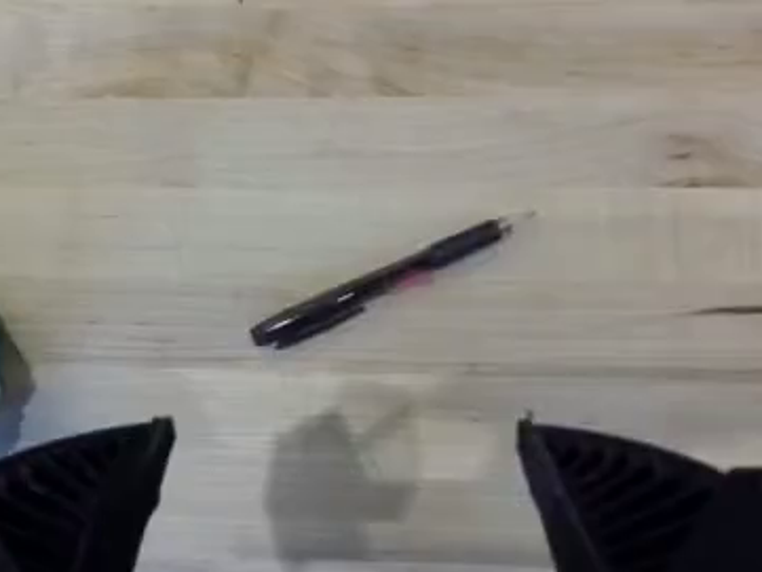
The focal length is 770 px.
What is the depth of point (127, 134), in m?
0.392
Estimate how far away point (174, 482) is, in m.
0.376
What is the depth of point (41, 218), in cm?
39.3
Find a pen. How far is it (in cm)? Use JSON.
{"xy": [383, 279], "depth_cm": 36.7}
